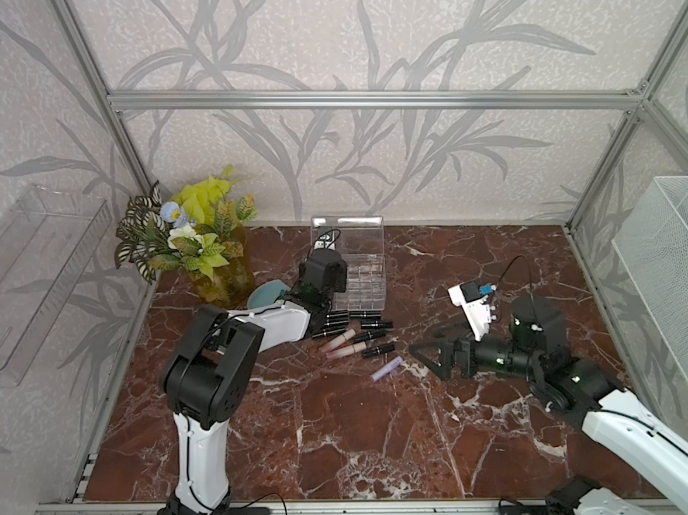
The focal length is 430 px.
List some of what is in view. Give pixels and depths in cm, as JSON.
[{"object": "artificial flower plant vase", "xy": [198, 230], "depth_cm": 90.8}, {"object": "black lipstick silver band", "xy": [371, 353], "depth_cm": 96.7}]
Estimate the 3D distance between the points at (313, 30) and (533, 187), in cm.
71.5
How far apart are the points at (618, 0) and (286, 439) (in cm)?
107.6
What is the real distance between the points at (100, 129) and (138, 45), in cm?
21.2
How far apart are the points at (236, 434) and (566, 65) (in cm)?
104.3
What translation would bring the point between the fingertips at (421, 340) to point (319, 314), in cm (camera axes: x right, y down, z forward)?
-17.6, -4.0, 3.0
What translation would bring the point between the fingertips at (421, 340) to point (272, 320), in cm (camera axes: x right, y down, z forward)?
-23.5, -4.7, -10.3
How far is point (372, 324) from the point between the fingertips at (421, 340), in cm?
28.1
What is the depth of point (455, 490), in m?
0.797
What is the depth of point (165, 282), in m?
1.106
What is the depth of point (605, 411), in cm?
51.7
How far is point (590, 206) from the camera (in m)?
1.190
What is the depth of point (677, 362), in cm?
73.5
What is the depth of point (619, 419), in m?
0.506
